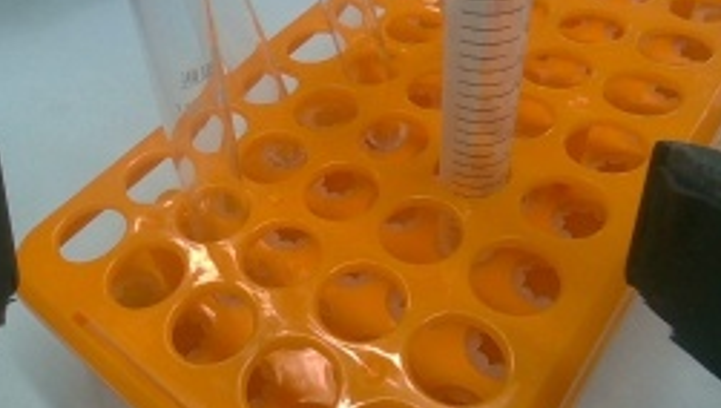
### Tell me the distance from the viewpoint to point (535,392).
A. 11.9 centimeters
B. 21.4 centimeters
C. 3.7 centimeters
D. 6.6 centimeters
A

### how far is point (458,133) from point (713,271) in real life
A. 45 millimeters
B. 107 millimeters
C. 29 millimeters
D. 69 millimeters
D

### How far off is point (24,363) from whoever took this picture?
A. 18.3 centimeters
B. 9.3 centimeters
A

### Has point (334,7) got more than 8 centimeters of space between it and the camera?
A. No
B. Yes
B

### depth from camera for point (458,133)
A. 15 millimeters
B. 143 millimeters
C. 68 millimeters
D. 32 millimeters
B

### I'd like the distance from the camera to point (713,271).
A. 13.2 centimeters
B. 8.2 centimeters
B

